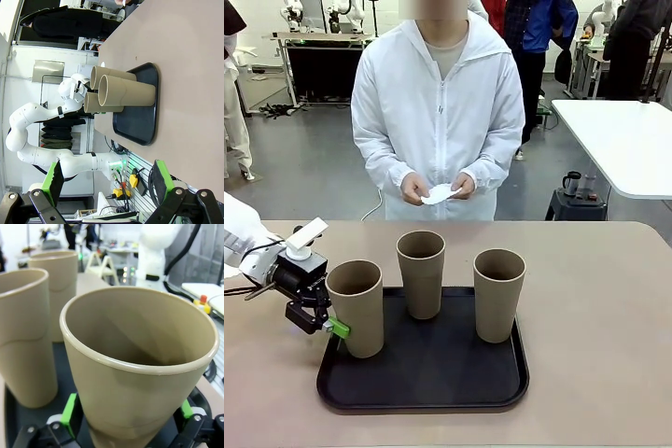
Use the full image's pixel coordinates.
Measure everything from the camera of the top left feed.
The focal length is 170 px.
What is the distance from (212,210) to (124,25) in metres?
0.821

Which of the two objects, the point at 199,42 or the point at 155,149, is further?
the point at 155,149

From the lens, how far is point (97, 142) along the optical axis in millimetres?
4033

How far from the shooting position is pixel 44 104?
3929 mm

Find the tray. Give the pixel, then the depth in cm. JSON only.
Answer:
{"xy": [139, 126], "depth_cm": 57.6}

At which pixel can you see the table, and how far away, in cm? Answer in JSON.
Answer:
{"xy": [195, 69], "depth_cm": 34.3}

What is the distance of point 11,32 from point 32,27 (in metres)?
2.167

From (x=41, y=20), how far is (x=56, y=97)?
88.85 inches

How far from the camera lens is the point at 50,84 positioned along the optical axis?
4.011 m

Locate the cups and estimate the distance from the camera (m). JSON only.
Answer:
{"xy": [126, 91], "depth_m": 0.448}

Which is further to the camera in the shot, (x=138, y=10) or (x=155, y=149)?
(x=138, y=10)

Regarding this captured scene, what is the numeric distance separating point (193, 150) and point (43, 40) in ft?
15.481

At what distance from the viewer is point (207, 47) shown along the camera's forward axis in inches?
12.10

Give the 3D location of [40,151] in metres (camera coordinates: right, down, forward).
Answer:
(-0.397, 0.220, 0.873)

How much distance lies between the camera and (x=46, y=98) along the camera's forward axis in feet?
13.092

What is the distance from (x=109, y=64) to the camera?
0.922 metres

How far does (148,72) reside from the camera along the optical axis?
53.7 centimetres

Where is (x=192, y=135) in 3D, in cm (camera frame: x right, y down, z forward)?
(18.1, 5.1, 34.7)

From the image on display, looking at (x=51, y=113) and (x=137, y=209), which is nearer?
(x=137, y=209)

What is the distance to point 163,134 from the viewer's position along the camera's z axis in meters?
0.451
